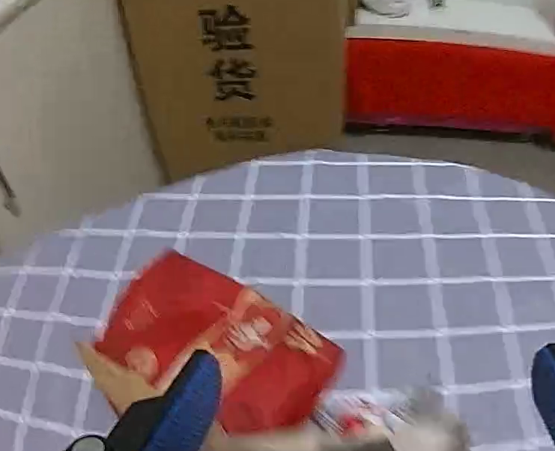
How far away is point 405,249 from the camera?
268mm

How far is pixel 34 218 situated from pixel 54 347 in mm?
508

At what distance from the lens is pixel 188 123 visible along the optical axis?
104.1 cm

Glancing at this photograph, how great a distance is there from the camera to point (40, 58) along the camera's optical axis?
0.644 m

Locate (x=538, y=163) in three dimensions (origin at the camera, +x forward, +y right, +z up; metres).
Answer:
(1.328, 0.847, 0.210)

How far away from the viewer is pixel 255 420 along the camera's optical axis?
18.6 centimetres

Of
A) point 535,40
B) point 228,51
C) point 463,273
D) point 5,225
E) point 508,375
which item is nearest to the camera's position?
point 508,375

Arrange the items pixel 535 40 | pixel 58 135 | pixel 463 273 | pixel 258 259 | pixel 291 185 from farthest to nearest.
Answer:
pixel 535 40 > pixel 58 135 > pixel 291 185 > pixel 258 259 > pixel 463 273

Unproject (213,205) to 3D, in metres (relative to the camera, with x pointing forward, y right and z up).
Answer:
(0.308, -0.044, 0.013)

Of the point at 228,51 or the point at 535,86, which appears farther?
the point at 535,86

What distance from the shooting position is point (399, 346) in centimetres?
22.7

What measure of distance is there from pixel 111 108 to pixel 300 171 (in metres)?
0.719

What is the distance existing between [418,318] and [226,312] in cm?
10.3

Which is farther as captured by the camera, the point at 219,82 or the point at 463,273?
the point at 219,82

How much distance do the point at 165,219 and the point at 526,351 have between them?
0.776ft

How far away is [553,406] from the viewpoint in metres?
0.085

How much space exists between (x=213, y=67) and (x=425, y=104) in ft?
2.305

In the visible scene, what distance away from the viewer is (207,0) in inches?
31.83

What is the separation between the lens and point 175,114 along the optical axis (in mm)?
1026

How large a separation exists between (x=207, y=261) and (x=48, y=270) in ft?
0.380

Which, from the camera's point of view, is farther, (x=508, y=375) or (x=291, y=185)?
(x=291, y=185)

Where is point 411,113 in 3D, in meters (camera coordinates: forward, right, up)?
(1.346, 0.405, 0.349)

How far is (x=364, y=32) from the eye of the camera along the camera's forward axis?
4.000 feet
